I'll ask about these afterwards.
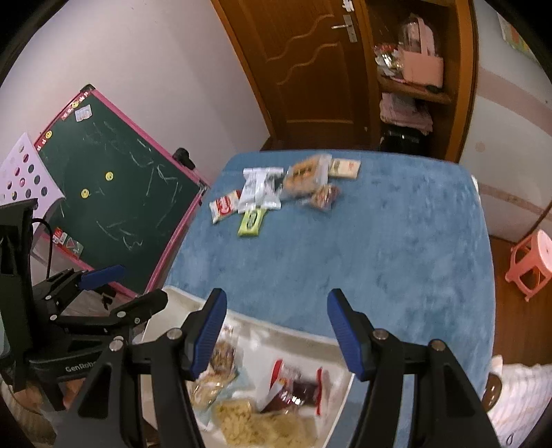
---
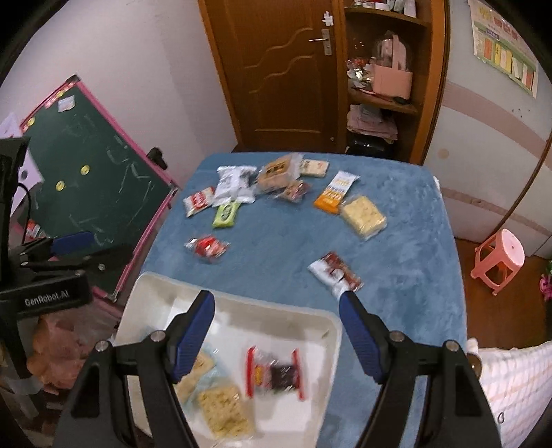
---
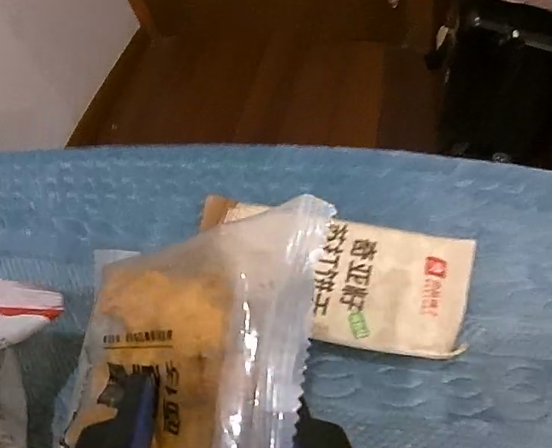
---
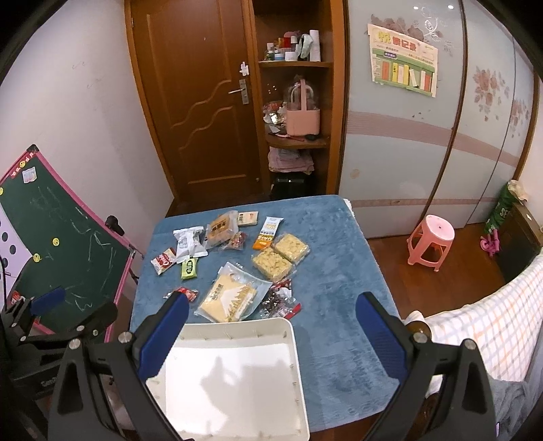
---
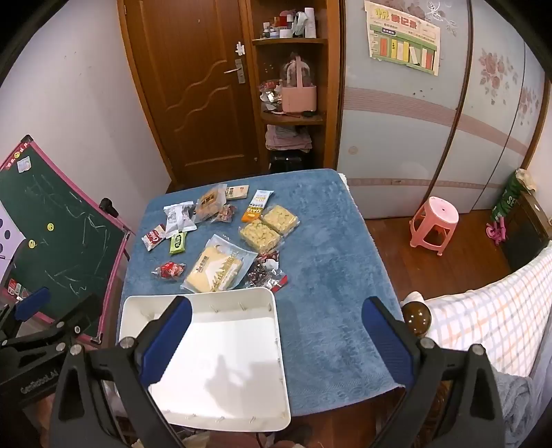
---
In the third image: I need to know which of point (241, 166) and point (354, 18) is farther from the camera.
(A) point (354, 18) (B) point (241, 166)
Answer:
(A) point (354, 18)
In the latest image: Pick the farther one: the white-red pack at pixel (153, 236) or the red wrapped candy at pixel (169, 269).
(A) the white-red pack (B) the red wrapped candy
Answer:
(A) the white-red pack
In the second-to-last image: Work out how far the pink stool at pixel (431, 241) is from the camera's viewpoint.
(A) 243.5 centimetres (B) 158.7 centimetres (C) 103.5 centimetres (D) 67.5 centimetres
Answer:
(C) 103.5 centimetres
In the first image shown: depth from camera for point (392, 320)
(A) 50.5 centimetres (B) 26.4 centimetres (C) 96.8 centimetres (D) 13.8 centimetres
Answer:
(B) 26.4 centimetres
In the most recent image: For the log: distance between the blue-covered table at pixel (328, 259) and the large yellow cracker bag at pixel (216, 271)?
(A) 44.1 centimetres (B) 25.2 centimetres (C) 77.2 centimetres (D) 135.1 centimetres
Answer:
(B) 25.2 centimetres
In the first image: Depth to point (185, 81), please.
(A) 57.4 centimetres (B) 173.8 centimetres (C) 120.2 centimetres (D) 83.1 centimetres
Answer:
(D) 83.1 centimetres
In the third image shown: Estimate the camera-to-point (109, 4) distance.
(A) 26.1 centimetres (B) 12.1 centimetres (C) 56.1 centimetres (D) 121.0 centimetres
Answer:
(D) 121.0 centimetres
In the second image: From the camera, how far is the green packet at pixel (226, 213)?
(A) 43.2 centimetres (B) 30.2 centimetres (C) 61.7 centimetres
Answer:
(A) 43.2 centimetres
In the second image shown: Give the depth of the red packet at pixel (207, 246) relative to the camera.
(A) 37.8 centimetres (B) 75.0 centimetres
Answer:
(A) 37.8 centimetres
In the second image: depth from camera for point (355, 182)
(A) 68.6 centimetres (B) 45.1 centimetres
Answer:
(B) 45.1 centimetres
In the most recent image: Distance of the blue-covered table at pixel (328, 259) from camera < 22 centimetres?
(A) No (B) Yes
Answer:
(A) No
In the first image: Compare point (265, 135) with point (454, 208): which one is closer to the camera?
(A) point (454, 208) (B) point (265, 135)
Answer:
(A) point (454, 208)
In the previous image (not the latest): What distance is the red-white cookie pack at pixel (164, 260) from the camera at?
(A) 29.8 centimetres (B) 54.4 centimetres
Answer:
(B) 54.4 centimetres
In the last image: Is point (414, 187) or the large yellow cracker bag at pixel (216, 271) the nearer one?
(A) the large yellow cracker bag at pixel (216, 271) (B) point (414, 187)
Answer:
(A) the large yellow cracker bag at pixel (216, 271)
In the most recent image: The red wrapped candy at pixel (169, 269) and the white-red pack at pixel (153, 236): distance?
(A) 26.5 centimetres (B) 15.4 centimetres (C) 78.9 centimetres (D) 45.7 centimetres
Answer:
(B) 15.4 centimetres
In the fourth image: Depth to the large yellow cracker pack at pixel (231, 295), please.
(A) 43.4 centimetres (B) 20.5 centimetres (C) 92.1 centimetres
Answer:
(A) 43.4 centimetres
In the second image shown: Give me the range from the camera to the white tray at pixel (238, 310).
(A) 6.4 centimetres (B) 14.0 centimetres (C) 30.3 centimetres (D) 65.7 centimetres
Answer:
(C) 30.3 centimetres
